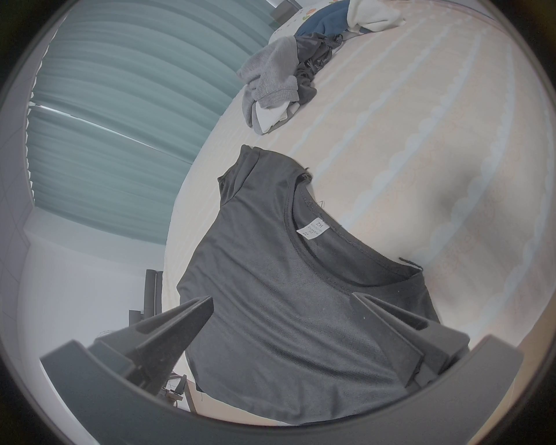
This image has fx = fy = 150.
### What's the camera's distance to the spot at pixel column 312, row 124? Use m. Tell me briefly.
The depth is 0.22 metres.

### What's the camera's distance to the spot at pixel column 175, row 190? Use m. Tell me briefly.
The depth is 1.57 metres.

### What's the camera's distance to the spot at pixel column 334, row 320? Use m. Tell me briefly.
The depth is 0.12 metres.

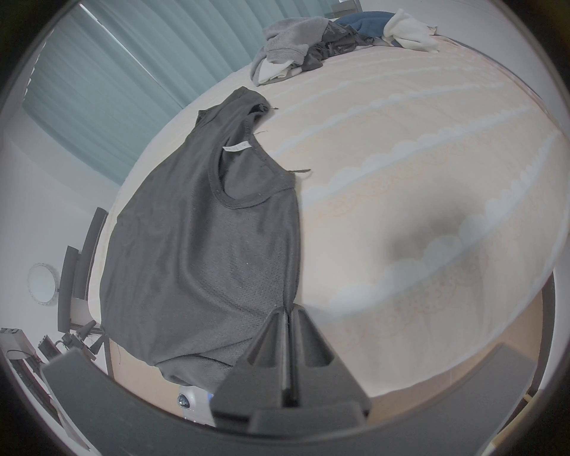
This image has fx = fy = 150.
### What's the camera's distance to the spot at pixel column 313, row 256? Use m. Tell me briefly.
The depth is 0.09 metres.

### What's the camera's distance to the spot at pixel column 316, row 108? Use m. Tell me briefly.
The depth is 0.15 metres.

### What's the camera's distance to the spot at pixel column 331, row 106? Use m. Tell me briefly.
The depth is 0.14 metres.

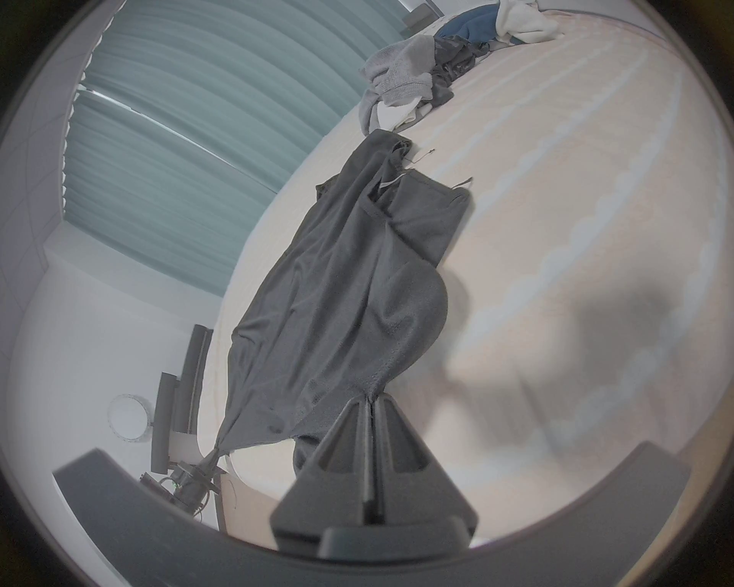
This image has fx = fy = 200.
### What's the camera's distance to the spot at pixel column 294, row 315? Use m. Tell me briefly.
The depth is 0.26 metres.

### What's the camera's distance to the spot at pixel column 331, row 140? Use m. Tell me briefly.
The depth is 0.71 metres.

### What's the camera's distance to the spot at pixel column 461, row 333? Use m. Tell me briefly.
The depth is 0.11 metres.

